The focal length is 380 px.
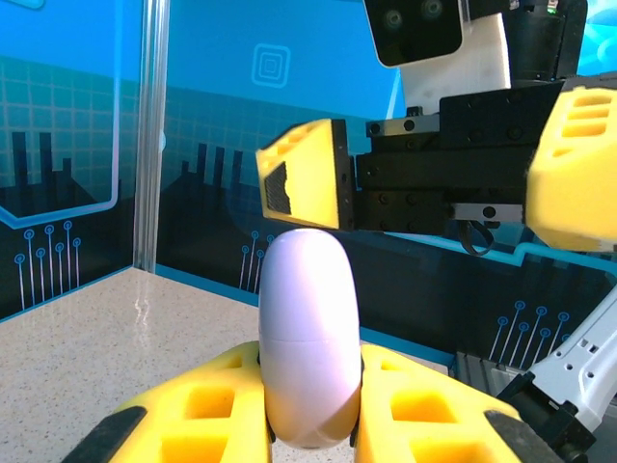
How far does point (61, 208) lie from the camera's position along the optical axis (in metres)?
0.680

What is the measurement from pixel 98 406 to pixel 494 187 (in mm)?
518

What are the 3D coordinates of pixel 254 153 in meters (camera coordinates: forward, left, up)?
(0.777, 0.112, 0.159)

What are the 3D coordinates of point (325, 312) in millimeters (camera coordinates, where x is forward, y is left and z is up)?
(69, -3, -15)

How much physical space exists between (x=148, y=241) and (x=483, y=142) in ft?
2.783

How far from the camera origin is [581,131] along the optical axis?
108mm

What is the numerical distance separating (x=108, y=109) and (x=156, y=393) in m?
0.798

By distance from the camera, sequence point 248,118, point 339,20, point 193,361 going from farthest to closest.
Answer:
point 248,118, point 339,20, point 193,361

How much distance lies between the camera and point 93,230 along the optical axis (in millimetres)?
761

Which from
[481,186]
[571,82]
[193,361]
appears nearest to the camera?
[571,82]

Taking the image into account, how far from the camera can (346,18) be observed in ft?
2.185

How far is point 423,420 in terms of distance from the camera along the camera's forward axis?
0.228 feet

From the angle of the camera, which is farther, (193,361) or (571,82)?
(193,361)

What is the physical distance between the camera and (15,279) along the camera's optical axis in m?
0.631

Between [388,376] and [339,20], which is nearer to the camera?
[388,376]

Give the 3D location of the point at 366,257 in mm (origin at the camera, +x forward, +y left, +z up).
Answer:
(752, -117, -52)

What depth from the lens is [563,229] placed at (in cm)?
9.9

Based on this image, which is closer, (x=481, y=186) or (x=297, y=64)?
(x=481, y=186)

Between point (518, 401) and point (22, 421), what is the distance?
0.558 m

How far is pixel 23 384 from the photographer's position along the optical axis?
0.483m

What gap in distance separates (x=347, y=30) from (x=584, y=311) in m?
0.650

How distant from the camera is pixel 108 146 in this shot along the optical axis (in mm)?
746

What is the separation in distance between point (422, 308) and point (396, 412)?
71.2 centimetres
